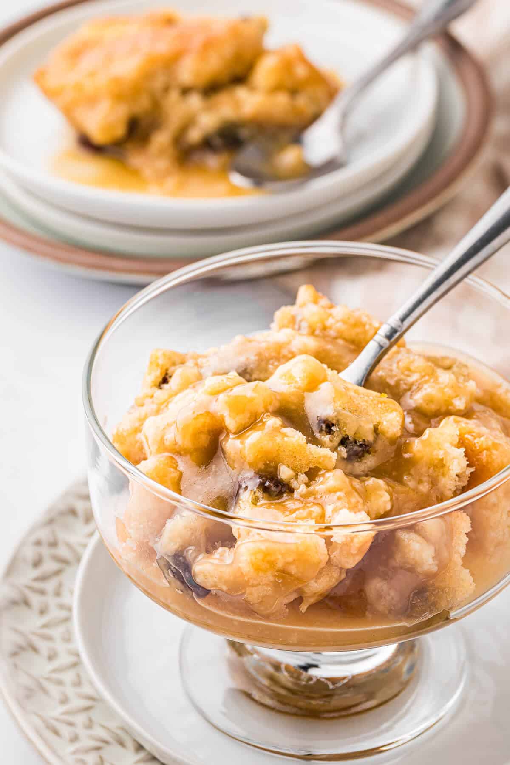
Out of the stem of glass bowl at (x=323, y=677) and the blurred dessert on plate at (x=179, y=99), closest to the camera is the stem of glass bowl.
Out of the spot at pixel (x=23, y=81) and the spot at pixel (x=74, y=606), closest to the camera is the spot at pixel (x=74, y=606).
Looking through the camera, the base of glass dessert bowl at (x=323, y=693) is about 340 mm away.
distance from the blurred dessert on plate at (x=179, y=99) to the base of glass dessert bowl at (x=323, y=693) is roughly 241 mm
The estimated depth of the spot at pixel (x=366, y=365) from the camera is 334 mm.
